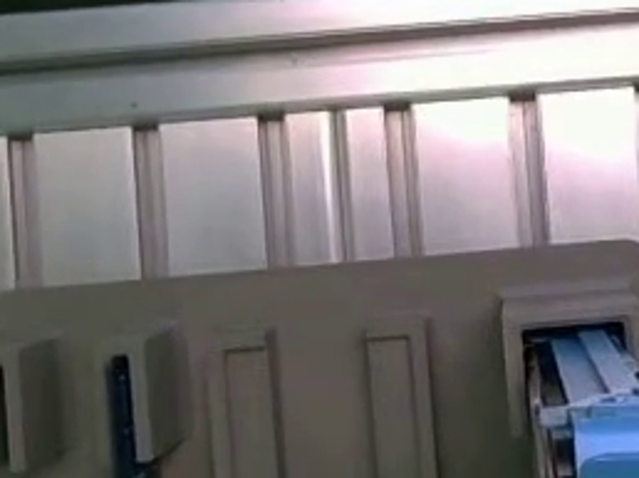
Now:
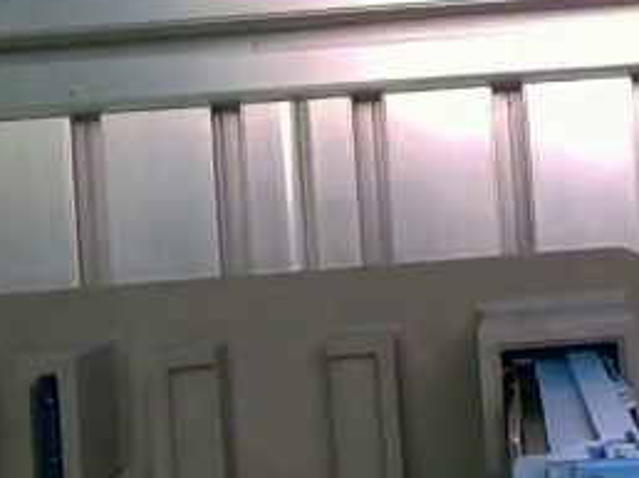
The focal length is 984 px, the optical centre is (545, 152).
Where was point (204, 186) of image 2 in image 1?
[251, 188]
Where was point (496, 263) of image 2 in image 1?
[515, 255]
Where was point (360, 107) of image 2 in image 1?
[391, 116]
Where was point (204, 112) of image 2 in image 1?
[251, 122]
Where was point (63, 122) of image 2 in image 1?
[125, 131]
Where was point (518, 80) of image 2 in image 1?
[532, 91]
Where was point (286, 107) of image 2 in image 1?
[325, 117]
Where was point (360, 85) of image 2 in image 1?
[390, 96]
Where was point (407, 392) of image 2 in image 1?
[436, 370]
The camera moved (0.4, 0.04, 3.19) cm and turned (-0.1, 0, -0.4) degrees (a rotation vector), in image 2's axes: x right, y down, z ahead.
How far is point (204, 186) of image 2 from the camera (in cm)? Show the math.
Same point in image 1: (251, 188)
Lens distortion: small
With the camera's turn undone = (251, 188) rotated by (0.1, 0, 0.4) degrees = (251, 184)
Shift in x = 251 - 204 = 47 px
Pixels from centre = 251 - 545 = -294 px
Depth = (focal length * move right - pixels from centre * move ahead) / shift = (984 * 0.4 - (-294) * 3.19) / 47 = (393.6 - (-937.86)) / 47 = 1331.46 / 47 = 28.3 cm
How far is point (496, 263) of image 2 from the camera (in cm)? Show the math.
Same point in image 1: (515, 255)
Lens distortion: small
With the camera's turn undone = (515, 255) rotated by (0.1, 0, 0.4) degrees = (514, 253)
Shift in x = 514 - 496 = 18 px
Pixels from centre = 514 - 545 = -31 px
Depth = (focal length * move right - pixels from centre * move ahead) / shift = (984 * 0.4 - (-31) * 3.19) / 18 = (393.6 - (-98.89)) / 18 = 492.49 / 18 = 27.4 cm
